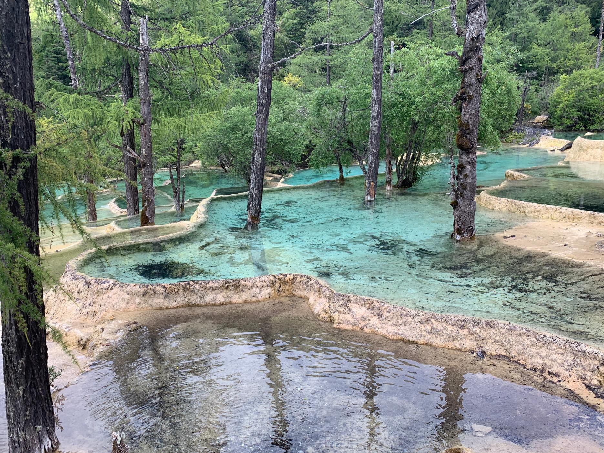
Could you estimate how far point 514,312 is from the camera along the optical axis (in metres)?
6.92

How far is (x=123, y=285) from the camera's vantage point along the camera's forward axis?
8.20m

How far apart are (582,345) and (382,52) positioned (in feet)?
40.5

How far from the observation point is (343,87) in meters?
18.5

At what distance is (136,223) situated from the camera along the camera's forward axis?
14667 mm

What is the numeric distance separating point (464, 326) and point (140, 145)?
1061 centimetres

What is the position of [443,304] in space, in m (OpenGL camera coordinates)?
(2.30, -1.27, -7.24)

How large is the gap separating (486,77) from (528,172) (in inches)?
383

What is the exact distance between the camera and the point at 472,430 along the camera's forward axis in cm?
489

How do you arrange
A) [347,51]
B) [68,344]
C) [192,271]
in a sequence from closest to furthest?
[68,344] → [192,271] → [347,51]

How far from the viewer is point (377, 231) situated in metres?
12.1

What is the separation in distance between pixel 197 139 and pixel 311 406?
752 inches

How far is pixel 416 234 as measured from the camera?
38.2 feet

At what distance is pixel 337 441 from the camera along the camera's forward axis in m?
4.79

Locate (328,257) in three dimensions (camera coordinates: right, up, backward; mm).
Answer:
(593, -687, -9936)

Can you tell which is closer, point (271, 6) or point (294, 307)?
point (294, 307)

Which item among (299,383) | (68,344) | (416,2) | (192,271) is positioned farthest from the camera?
(416,2)

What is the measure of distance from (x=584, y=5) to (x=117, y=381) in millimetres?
58065

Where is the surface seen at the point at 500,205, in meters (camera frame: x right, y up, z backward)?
(6.25, 0.66, -13.99)

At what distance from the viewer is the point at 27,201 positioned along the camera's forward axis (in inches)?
158

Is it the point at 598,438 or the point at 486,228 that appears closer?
the point at 598,438

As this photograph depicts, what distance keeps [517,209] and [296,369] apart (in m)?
10.0
